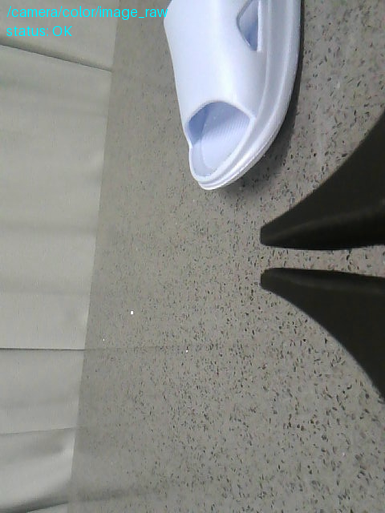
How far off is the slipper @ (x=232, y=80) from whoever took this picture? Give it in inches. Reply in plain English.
From where the picture was taken, the slipper @ (x=232, y=80) is about 8.9 inches away.

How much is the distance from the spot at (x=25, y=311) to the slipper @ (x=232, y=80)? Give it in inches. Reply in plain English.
The direct distance between the spot at (x=25, y=311) and the slipper @ (x=232, y=80) works out to 18.3 inches.

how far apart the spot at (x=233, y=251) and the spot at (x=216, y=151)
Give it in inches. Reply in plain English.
Between the spot at (x=233, y=251) and the spot at (x=216, y=151), the distance is 2.7 inches.

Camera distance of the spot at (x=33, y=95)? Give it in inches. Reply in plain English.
In camera coordinates, the spot at (x=33, y=95) has a depth of 22.7 inches.

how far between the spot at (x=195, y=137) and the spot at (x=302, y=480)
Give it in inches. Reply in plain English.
A straight line from the spot at (x=195, y=137) to the spot at (x=302, y=480) would be 8.9 inches long.

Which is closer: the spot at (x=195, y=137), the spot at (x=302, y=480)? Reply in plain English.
Of the spot at (x=302, y=480) and the spot at (x=195, y=137), the one nearer the lens is the spot at (x=302, y=480).

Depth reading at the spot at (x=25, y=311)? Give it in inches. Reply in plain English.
From the lens, the spot at (x=25, y=311) is about 22.6 inches away.

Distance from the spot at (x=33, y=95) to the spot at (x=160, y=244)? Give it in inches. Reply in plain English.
Measured in 3D, the distance from the spot at (x=160, y=244) to the spot at (x=33, y=95) is 13.6 inches.

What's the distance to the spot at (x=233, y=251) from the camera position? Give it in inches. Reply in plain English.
Along the camera's viewing axis, the spot at (x=233, y=251) is 10.9 inches out.

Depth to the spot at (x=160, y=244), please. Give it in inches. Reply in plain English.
Seen from the camera, the spot at (x=160, y=244) lies at a depth of 15.4 inches.

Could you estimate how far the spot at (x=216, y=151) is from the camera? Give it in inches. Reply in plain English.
The camera is separated from the spot at (x=216, y=151) by 10.6 inches.

